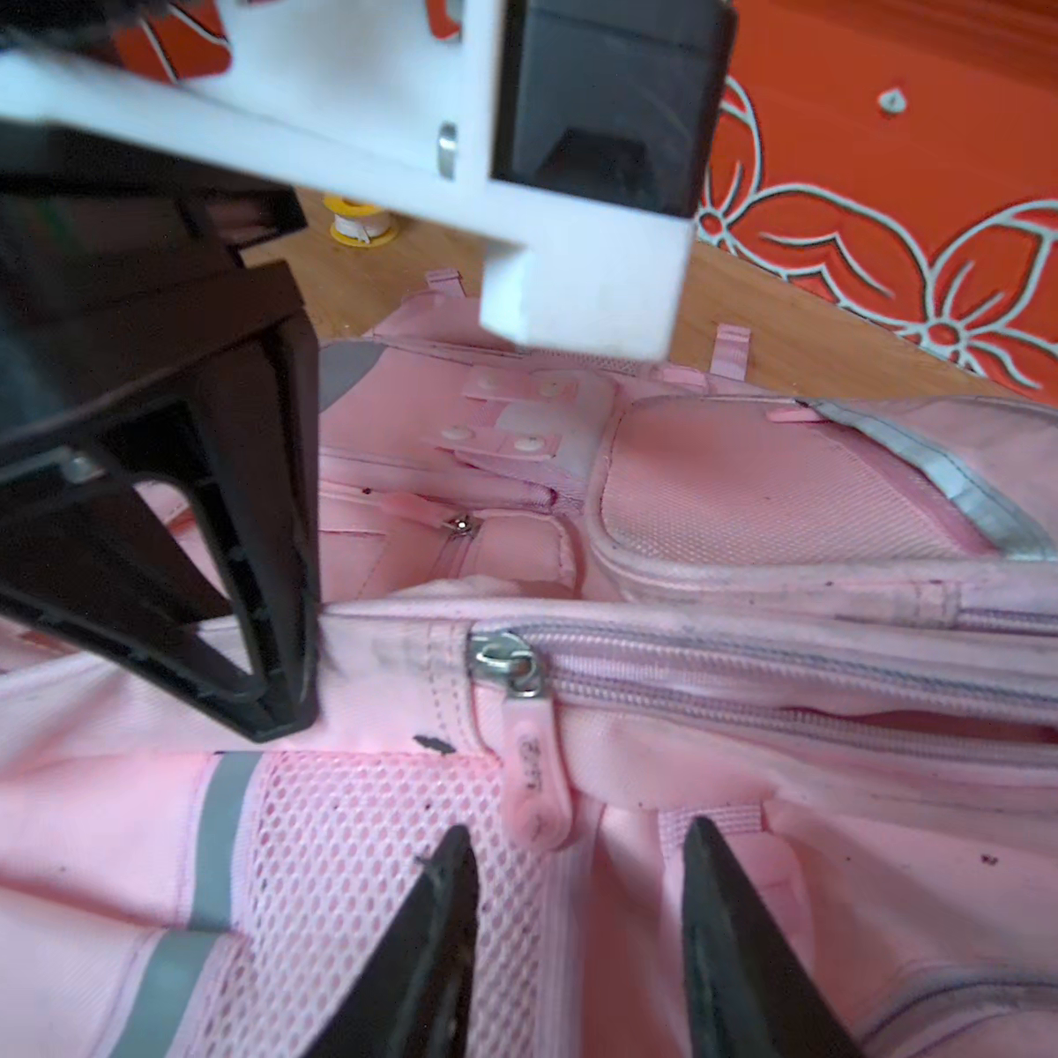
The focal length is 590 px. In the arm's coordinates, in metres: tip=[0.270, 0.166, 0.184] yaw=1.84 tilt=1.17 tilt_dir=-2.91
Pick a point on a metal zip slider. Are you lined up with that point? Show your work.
Metal zip slider: pixel (538, 813)
Spot straight below the gripper: (564, 877)
Error right in the image ≈ -0.005 m
Error up in the image ≈ 0.009 m
Image right, in the arm's axes = (cos(yaw), sin(yaw)) = (cos(1.84), sin(1.84)) = (-0.266, 0.964)
Image up, in the arm's axes = (-sin(yaw), cos(yaw)) = (-0.964, -0.266)
Move = error right · image right + error up · image up = -0.005 · (-0.266, 0.964) + 0.009 · (-0.964, -0.266) = (-0.007, -0.007) m
Goal = tip + move = (0.270, 0.166) + (-0.007, -0.007) = (0.263, 0.159) m
Distance to move = √((-0.007)² + (-0.007)²) = 0.010 m
Lined up (within 0.02 m)? 0.010 < 0.02, so yes
